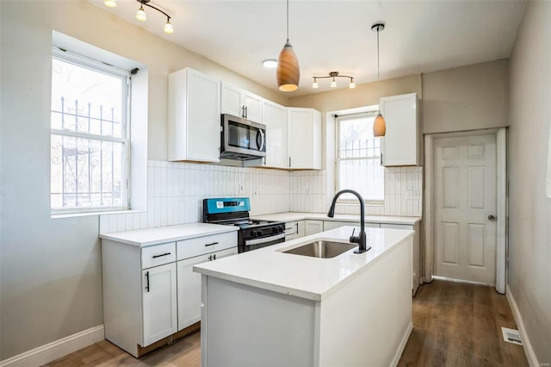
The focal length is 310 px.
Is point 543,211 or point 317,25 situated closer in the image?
point 543,211

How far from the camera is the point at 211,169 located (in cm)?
358

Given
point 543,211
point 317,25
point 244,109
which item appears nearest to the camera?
point 543,211

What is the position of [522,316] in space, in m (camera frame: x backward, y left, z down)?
(-2.58, -2.08, 1.12)

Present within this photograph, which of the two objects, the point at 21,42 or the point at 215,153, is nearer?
the point at 21,42

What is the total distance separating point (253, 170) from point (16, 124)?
261cm

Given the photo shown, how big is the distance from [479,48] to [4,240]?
180 inches

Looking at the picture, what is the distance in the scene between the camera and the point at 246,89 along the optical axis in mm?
4156

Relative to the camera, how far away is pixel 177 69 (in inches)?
126

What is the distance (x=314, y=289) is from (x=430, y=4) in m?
2.56

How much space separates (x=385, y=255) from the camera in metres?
1.87

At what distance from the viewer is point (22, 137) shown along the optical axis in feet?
7.02

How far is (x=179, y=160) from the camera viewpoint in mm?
3066

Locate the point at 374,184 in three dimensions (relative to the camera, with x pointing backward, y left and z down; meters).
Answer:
(-4.47, -1.44, 0.02)

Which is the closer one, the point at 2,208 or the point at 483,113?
the point at 2,208

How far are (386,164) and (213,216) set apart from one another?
225 cm

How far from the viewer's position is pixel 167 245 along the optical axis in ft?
7.84

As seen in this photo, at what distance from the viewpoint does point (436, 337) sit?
2.57 meters

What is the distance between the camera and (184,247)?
99.3 inches

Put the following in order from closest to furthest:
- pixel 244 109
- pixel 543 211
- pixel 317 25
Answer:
1. pixel 543 211
2. pixel 317 25
3. pixel 244 109

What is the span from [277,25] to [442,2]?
4.50 feet

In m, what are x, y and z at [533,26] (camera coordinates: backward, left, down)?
(-2.22, -1.88, -1.14)

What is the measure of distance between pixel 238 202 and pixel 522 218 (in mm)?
2854
